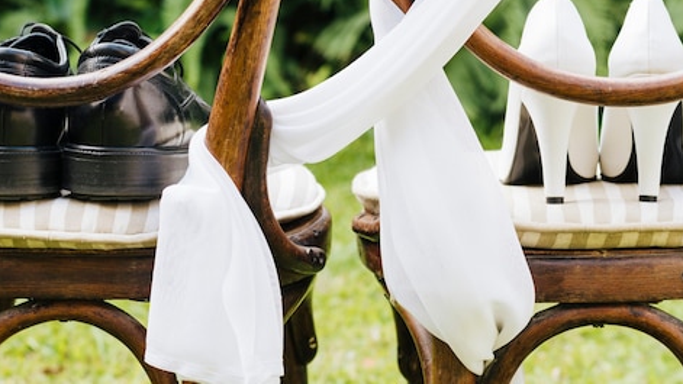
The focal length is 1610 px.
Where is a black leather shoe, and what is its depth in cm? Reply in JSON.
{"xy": [129, 128], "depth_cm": 134.5}
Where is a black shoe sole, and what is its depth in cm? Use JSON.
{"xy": [121, 171], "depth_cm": 134.0}
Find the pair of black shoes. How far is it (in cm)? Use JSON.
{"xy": [74, 135], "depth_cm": 136.3}
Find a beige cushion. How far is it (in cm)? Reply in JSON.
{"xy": [77, 213], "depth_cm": 134.5}
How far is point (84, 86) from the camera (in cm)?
129.2
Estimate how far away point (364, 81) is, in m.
1.28
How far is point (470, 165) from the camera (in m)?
1.29
